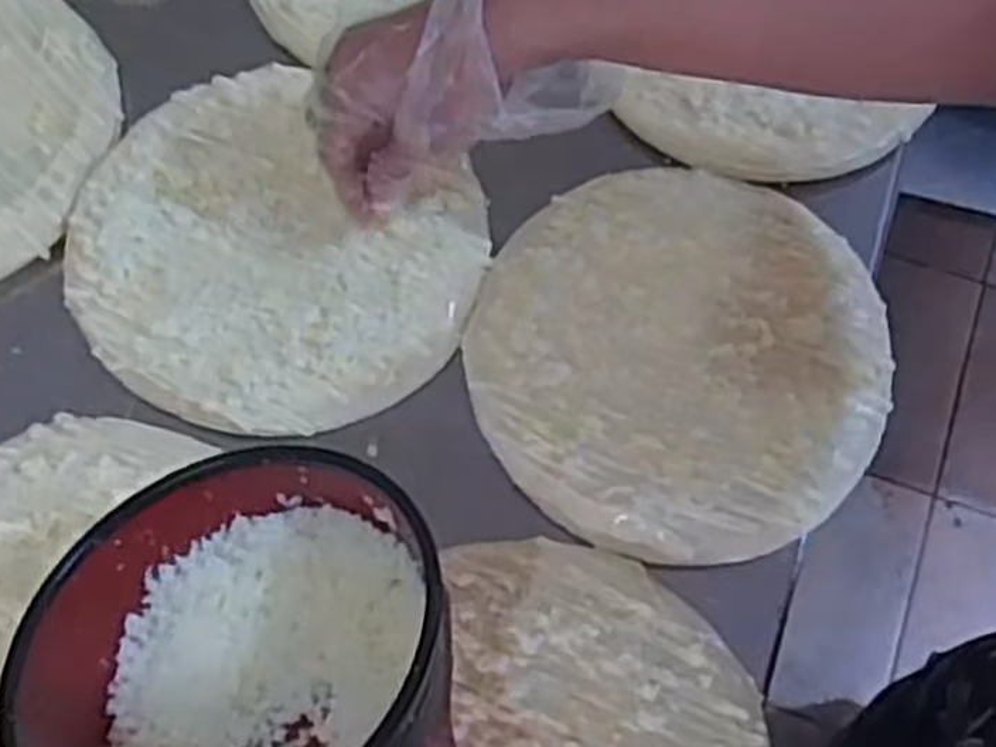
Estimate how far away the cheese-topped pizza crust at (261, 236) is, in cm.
56.3
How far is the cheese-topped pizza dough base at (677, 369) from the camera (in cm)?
53.6
